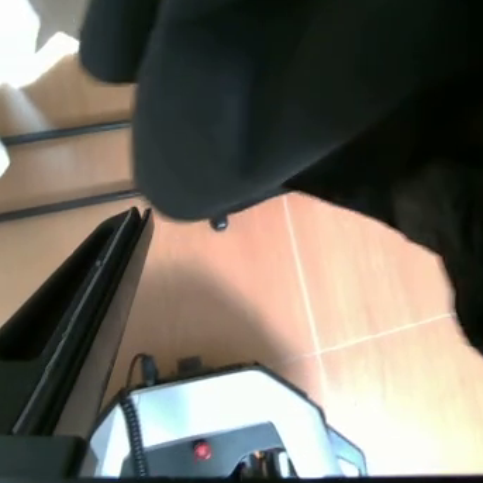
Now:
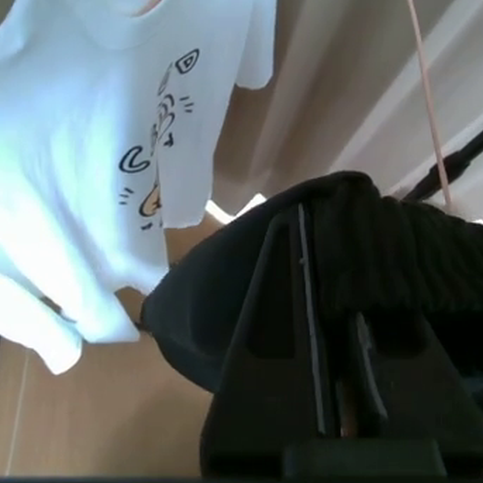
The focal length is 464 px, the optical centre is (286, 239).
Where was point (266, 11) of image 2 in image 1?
out of view
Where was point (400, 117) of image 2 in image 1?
out of view
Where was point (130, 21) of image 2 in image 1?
out of view
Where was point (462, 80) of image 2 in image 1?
out of view
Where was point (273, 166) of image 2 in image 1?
out of view
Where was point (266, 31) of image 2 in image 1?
out of view
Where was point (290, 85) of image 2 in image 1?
out of view
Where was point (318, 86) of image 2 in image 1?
out of view
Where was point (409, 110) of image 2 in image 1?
out of view
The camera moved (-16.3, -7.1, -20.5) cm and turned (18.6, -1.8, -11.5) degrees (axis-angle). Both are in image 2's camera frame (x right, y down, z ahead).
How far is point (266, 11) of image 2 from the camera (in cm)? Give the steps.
Same point in image 1: out of view, so can't triangulate
Depth by eye ≈ 57.9 cm
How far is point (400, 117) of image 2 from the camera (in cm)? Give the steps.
Same point in image 1: out of view, so can't triangulate
Depth by eye ≈ 102.5 cm
